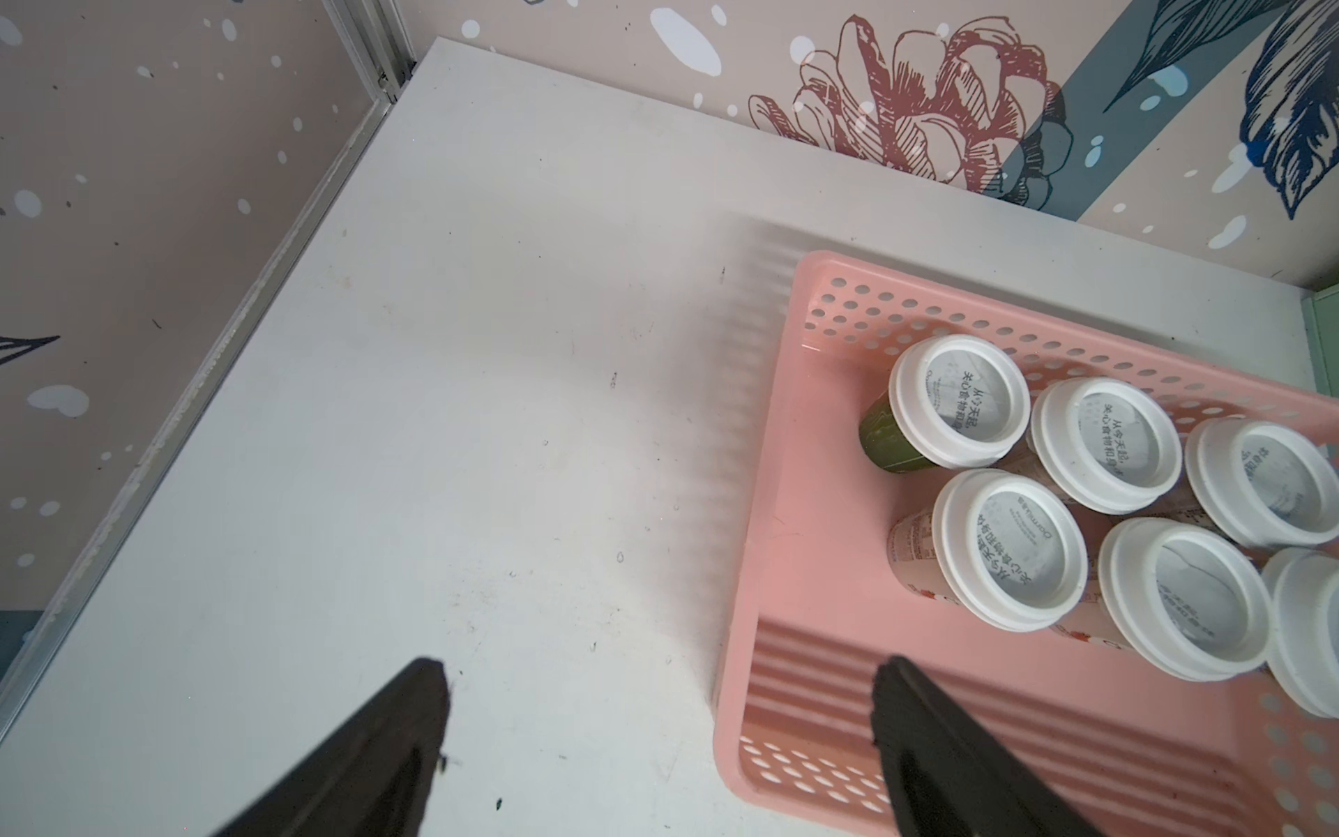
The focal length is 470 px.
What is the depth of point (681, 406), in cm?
32.3
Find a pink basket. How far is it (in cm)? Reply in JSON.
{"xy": [1164, 754], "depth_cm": 27.6}
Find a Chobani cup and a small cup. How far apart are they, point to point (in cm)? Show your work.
Chobani cup: pixel (950, 413), depth ≈ 25.5 cm
Small cup: pixel (1183, 588), depth ≈ 23.1 cm
Difference in the image plane ≈ 12.8 cm
Depth difference = 25.5 - 23.1 = 2.4 cm
Total distance = √(difference in the image plane² + depth difference²) = √(12.8² + 2.4²) = 13.0 cm
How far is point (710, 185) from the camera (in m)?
0.39
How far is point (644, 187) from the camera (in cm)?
38.4
